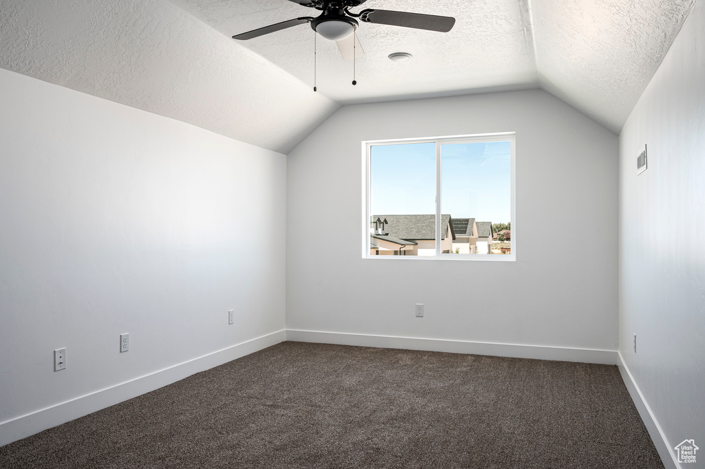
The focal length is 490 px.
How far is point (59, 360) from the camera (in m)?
2.713
